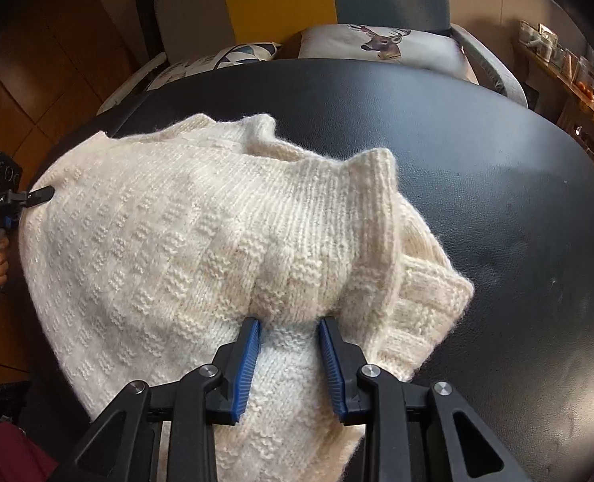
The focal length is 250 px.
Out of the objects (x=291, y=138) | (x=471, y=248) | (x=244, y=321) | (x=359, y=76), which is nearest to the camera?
(x=244, y=321)

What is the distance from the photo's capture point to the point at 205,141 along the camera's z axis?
200 millimetres

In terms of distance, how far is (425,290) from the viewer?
0.106 metres

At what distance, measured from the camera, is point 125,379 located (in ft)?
0.325

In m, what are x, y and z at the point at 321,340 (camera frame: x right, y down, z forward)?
(0.011, 0.043, 0.100)

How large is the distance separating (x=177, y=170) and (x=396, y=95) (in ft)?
0.809

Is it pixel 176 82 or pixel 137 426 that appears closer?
pixel 137 426

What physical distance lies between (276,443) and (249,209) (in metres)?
0.122

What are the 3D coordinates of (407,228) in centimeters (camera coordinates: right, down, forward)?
(5.8, -0.7, 11.9)

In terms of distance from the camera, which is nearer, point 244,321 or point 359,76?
point 244,321

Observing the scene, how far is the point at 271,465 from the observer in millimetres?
71

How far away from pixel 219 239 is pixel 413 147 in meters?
0.182

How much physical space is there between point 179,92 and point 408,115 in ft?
1.235

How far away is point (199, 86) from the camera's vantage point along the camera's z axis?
1.089 feet

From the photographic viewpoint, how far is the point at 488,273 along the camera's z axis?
0.134m

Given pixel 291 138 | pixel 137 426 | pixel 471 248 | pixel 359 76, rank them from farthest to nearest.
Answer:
pixel 359 76, pixel 291 138, pixel 471 248, pixel 137 426

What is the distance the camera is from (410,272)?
109 mm

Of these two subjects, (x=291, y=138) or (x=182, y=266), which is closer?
(x=182, y=266)

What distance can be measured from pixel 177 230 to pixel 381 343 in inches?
5.04

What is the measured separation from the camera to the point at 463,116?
8.14 inches

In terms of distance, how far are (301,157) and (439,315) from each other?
0.134m

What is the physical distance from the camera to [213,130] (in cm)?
21.3

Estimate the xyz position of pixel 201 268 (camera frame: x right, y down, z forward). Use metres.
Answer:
(-0.051, 0.015, 0.123)
